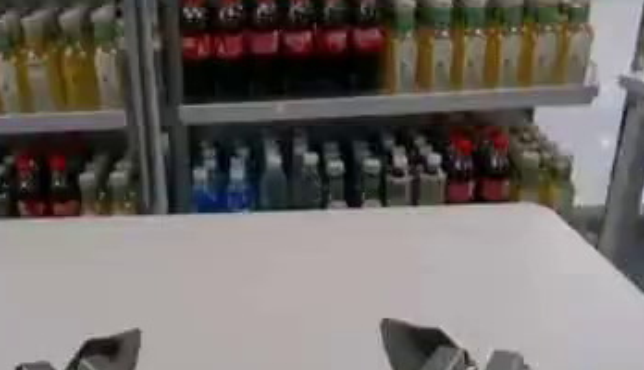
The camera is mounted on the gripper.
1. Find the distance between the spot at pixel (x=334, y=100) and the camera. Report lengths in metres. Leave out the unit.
1.29
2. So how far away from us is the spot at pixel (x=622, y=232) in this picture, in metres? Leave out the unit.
1.28
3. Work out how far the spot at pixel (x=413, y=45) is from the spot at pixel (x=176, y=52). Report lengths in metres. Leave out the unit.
0.49
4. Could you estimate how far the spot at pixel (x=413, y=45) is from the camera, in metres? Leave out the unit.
1.30
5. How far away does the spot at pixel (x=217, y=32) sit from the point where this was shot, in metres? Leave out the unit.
1.26
